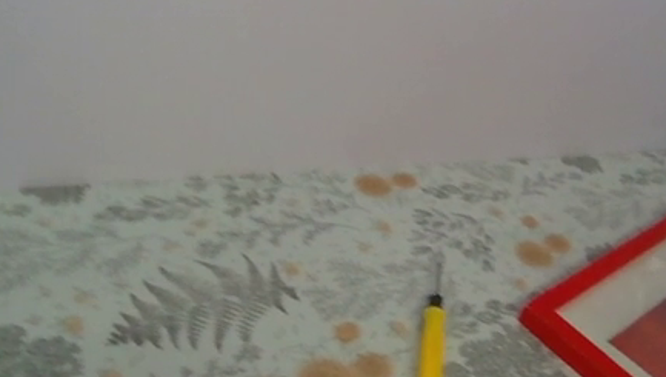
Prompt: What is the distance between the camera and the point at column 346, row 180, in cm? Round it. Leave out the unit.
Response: 71

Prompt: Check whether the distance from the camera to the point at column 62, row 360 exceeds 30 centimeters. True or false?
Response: true

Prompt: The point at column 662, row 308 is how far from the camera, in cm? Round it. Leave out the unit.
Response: 62

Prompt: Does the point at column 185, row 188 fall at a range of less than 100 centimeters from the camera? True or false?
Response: true

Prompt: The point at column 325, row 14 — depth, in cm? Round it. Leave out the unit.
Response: 60

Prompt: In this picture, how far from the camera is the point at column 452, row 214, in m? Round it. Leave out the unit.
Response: 0.69

